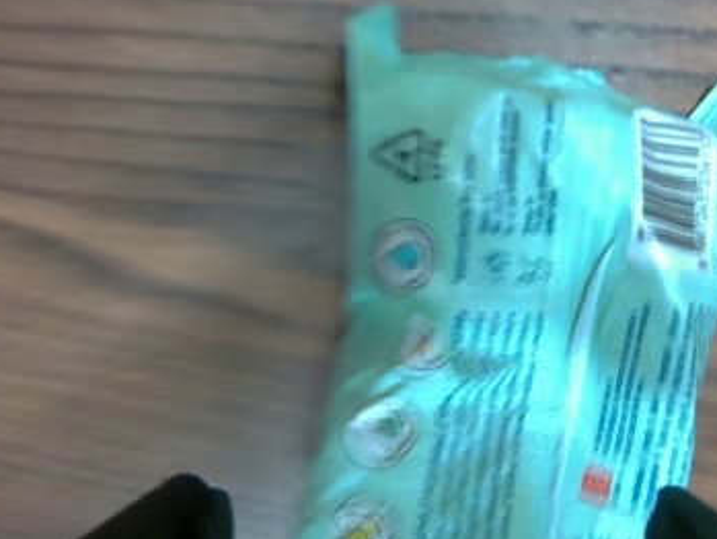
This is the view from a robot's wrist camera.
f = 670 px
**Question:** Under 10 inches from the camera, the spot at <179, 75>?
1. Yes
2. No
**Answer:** 1. Yes

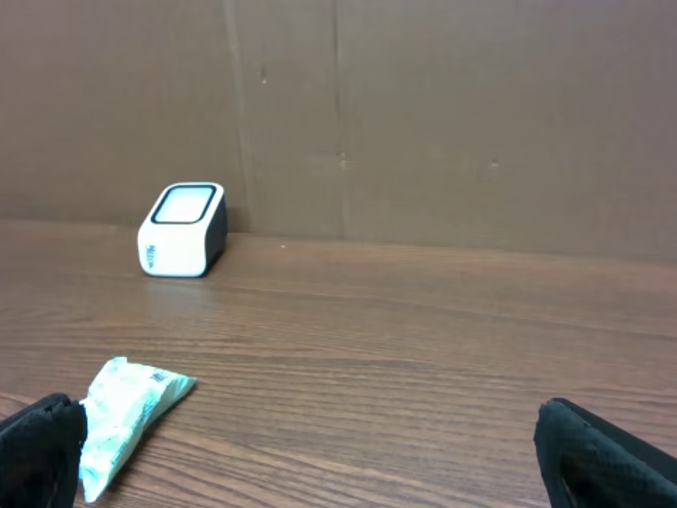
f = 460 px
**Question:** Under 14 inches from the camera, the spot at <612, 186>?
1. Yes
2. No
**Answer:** 2. No

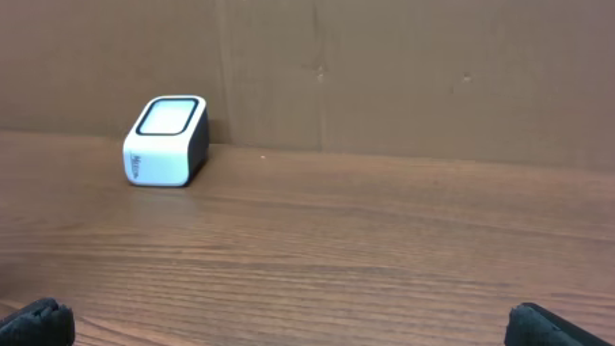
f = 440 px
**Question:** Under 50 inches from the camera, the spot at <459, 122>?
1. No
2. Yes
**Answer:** 2. Yes

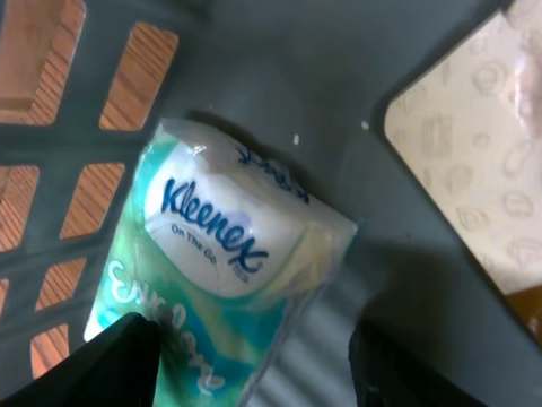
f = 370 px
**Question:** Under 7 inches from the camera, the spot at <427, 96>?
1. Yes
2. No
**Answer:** 1. Yes

